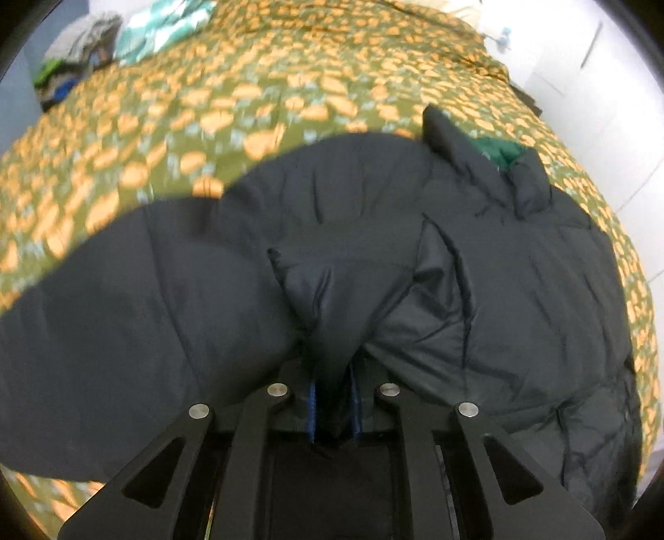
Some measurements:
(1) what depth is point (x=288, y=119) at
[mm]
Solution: 242 mm.
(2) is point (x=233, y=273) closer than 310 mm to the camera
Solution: Yes.
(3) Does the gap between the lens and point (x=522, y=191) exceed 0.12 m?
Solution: Yes.
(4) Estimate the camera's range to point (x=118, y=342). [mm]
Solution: 99 mm.
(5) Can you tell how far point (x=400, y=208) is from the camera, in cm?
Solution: 17.3 cm.
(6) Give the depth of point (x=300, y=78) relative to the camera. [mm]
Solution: 308 mm.
